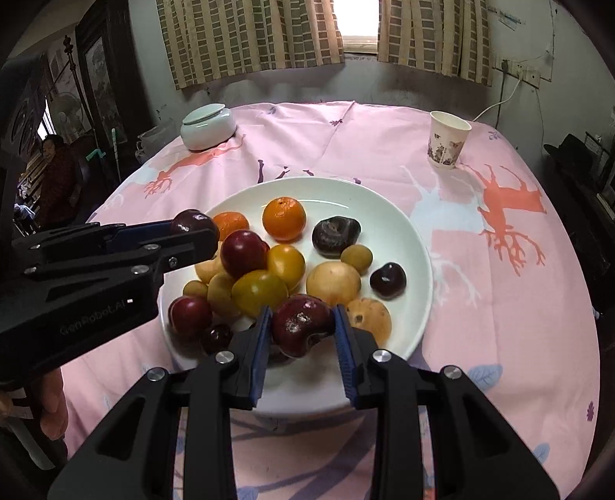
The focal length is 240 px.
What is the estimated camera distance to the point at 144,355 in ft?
0.62

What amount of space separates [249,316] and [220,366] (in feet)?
0.33

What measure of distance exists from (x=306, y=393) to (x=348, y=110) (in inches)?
22.09

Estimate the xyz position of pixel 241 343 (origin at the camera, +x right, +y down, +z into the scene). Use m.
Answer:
(-0.027, 0.038, 0.091)

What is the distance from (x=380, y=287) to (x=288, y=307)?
0.346 ft

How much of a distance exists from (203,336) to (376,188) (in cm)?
27.6

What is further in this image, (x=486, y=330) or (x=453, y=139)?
(x=453, y=139)

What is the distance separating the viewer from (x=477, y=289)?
0.637 feet

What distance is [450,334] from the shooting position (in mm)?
174

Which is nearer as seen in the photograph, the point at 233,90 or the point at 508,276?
the point at 508,276

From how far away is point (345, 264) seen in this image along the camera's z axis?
19.7cm

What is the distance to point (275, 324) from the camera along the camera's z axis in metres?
0.11

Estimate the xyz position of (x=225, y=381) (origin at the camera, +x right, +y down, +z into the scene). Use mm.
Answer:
(-28, 44, 68)

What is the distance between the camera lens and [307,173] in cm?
34.8

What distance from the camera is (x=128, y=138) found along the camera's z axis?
114.2cm

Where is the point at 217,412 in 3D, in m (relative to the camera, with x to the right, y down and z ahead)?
(-0.024, 0.044, 0.050)

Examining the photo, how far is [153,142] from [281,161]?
36.74 inches

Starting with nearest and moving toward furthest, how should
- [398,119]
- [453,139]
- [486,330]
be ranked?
[486,330] → [453,139] → [398,119]

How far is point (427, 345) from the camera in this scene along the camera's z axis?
173 millimetres

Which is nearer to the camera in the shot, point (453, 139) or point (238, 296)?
point (238, 296)

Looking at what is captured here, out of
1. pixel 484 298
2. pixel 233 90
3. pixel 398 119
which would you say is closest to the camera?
pixel 484 298

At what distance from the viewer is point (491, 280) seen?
197 mm

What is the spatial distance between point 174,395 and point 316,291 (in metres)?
0.14
